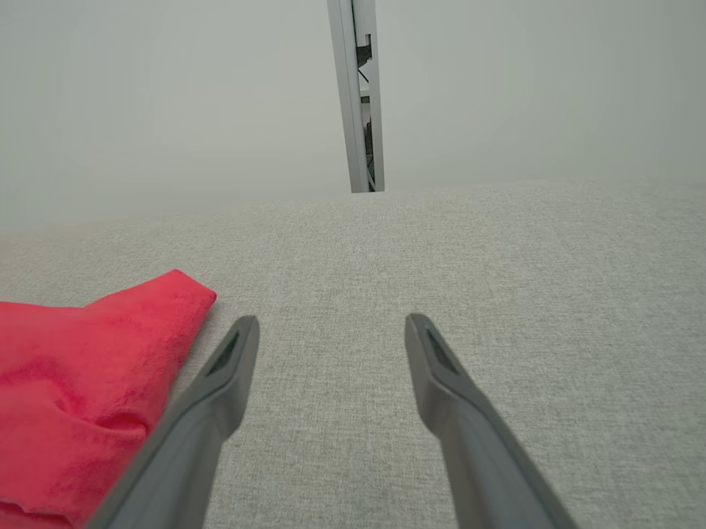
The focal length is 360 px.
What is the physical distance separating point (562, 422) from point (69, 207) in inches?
37.80

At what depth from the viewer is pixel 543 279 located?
0.823 ft

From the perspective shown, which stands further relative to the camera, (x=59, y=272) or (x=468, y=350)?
(x=59, y=272)

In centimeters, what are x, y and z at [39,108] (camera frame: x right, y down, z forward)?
(-60.5, -30.3, 63.9)

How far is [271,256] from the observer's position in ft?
0.990

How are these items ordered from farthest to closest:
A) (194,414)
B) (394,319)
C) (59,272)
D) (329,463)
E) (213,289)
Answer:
(59,272), (213,289), (394,319), (329,463), (194,414)

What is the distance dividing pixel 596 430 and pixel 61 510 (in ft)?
0.737

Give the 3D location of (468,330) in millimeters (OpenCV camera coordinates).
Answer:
(66, 39, 217)

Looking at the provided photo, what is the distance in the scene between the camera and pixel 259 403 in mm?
187

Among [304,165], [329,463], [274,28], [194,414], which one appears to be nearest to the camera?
[194,414]

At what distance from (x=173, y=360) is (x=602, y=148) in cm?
69.9

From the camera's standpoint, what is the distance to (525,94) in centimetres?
57.8

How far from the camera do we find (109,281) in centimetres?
30.5

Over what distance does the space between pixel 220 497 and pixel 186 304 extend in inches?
4.46

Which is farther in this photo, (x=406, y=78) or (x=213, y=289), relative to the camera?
(x=406, y=78)

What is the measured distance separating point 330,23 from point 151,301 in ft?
1.700

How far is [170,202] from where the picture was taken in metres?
0.733

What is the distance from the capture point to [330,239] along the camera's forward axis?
0.317 m

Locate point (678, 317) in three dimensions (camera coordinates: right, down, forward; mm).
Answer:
(188, 31, 219)

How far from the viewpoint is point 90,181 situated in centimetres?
71.9

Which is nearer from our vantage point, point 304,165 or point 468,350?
point 468,350

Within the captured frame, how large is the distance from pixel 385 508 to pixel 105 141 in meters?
0.797

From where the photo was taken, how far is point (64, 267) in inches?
13.43
